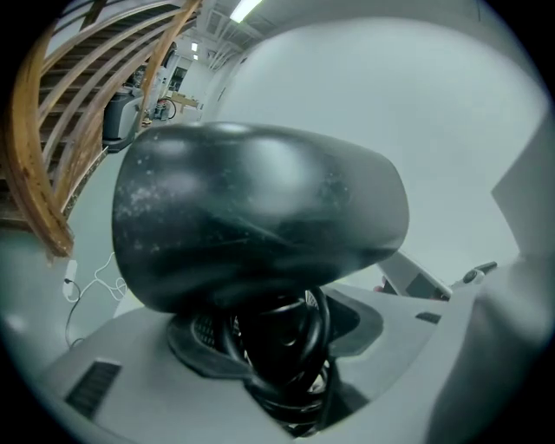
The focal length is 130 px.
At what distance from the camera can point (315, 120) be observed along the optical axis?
0.56 m

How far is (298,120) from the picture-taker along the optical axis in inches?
25.26

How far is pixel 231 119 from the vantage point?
1.31m

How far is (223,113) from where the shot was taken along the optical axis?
158.6cm

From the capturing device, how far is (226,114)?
4.823 feet

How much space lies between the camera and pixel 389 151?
1.145 ft

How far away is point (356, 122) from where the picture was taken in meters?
0.42

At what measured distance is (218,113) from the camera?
180.2cm
